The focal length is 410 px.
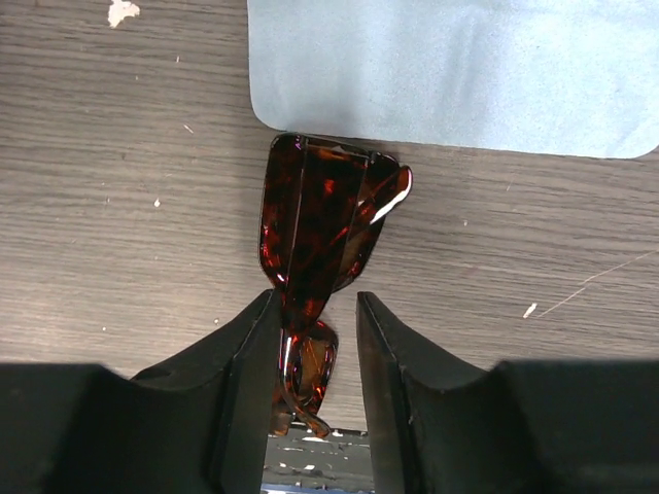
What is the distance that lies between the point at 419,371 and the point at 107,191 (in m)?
0.133

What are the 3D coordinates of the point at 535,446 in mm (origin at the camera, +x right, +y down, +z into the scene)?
(16, 15, 30)

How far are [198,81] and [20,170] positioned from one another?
7.9cm

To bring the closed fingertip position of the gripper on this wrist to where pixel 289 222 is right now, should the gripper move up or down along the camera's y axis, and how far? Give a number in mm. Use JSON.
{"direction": "up", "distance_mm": 27}

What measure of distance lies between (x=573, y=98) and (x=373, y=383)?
0.108 metres

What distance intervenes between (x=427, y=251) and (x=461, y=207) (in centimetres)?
2.2

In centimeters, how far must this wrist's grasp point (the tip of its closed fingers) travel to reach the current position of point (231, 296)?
4.6

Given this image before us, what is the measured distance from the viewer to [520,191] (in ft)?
0.471

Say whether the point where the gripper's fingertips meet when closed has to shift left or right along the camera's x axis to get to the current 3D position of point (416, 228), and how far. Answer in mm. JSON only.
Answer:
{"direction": "right", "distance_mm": 37}

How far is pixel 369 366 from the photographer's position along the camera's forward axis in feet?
0.326

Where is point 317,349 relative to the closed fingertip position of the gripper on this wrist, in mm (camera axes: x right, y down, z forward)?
(-1, 25, 26)

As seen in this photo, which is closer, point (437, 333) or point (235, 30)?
point (235, 30)

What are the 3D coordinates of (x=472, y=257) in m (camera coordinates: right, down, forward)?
(0.058, 0.002, 0.159)

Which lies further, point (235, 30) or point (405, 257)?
point (405, 257)

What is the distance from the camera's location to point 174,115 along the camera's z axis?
13.5 cm

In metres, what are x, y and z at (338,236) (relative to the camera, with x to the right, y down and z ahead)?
(0.005, -0.005, 0.135)

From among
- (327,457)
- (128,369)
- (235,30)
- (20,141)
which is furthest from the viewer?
(327,457)

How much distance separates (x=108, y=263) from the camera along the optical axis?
0.170 m

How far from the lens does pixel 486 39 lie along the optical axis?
11.8 centimetres

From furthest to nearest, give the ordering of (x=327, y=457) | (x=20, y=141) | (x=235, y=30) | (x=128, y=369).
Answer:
(x=327, y=457) → (x=128, y=369) → (x=20, y=141) → (x=235, y=30)

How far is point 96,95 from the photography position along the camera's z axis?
0.133m

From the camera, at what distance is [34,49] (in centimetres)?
12.6

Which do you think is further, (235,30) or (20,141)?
(20,141)

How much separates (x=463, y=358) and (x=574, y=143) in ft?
0.341

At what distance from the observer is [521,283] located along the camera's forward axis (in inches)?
6.47

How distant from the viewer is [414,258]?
0.527 feet

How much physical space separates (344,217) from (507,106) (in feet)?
0.206
